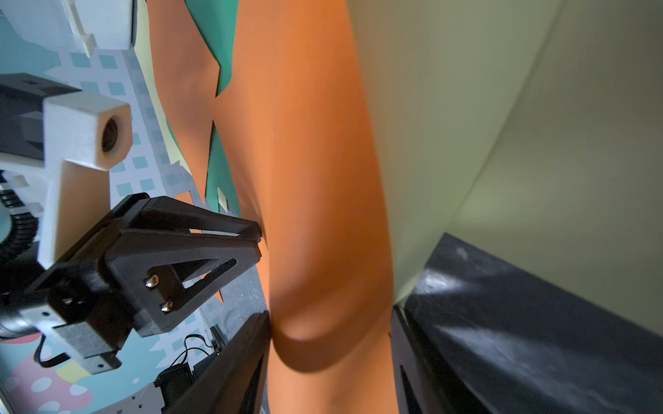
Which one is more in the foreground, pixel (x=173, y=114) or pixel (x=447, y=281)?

pixel (x=447, y=281)

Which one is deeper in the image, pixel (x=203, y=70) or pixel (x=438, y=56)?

pixel (x=203, y=70)

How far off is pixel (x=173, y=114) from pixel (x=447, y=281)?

14.0 inches

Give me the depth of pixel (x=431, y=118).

2.6 inches

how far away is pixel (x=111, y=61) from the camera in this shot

23.4 inches

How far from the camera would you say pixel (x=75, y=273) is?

4.8 inches

